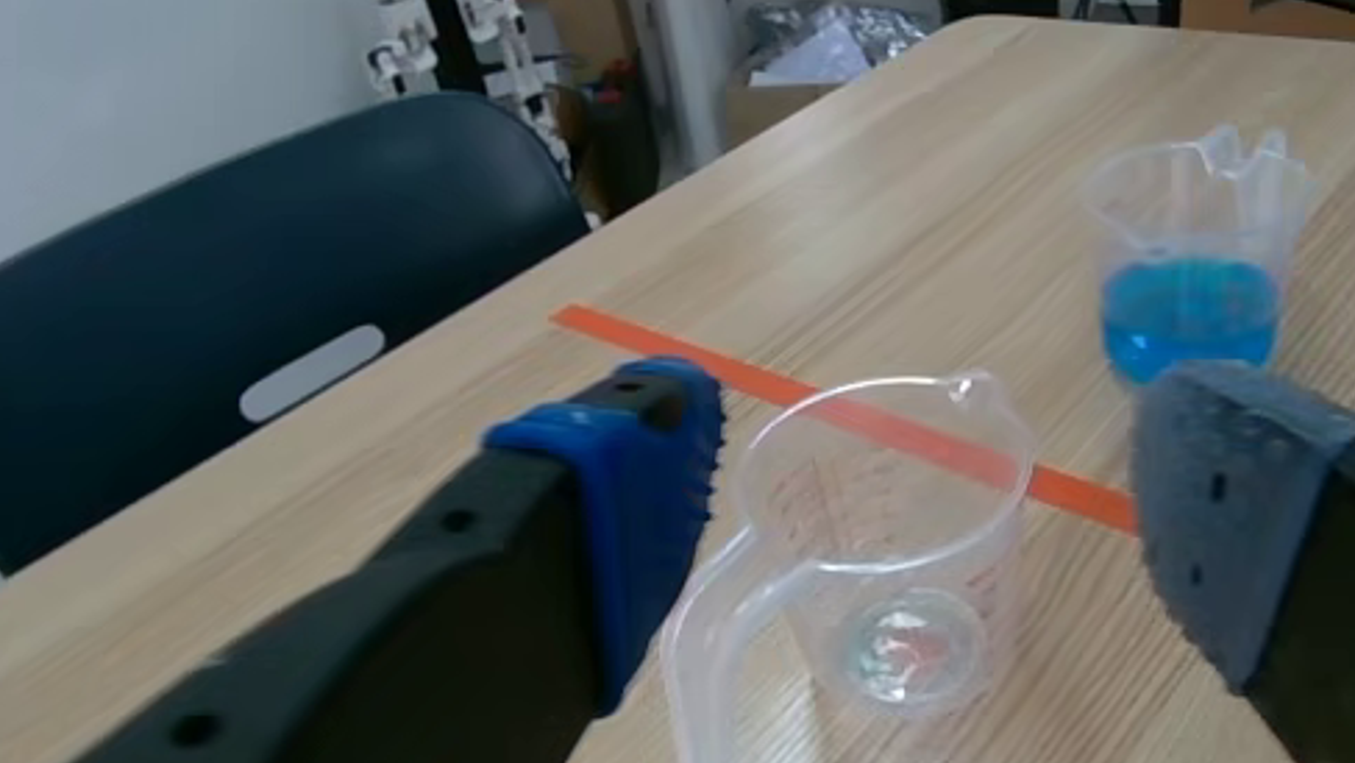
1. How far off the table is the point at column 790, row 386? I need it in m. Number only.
0.000
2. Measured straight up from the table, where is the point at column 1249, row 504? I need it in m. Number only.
0.218
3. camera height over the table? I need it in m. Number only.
0.300
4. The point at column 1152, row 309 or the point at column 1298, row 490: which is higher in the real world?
point at column 1298, row 490
